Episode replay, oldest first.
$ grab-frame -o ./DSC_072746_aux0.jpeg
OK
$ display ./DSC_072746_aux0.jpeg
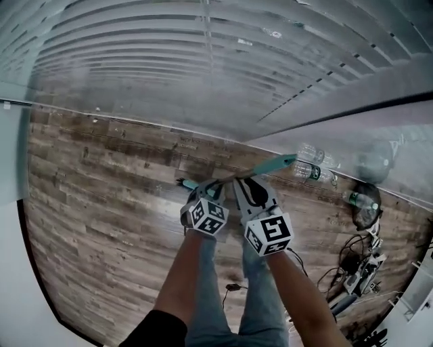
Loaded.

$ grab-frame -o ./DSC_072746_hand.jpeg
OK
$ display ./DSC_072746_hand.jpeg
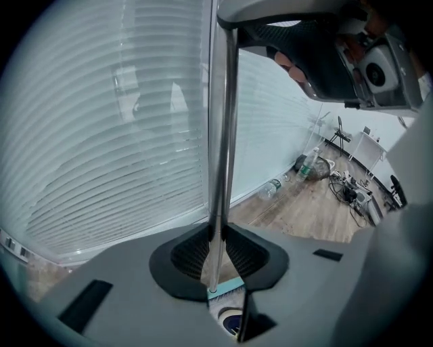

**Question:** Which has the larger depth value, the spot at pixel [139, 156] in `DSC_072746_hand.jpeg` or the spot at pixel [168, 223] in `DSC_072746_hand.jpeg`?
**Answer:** spot at pixel [168, 223] in `DSC_072746_hand.jpeg`

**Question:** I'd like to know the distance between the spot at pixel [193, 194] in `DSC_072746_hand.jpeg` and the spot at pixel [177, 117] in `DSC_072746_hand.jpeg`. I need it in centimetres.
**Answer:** 28.2

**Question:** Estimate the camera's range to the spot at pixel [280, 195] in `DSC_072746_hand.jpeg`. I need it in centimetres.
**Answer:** 67.5

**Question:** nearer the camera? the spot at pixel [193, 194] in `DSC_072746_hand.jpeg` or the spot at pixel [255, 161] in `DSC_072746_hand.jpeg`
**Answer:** spot at pixel [193, 194] in `DSC_072746_hand.jpeg`

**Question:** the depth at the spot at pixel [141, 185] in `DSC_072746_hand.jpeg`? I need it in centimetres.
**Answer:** 25.9

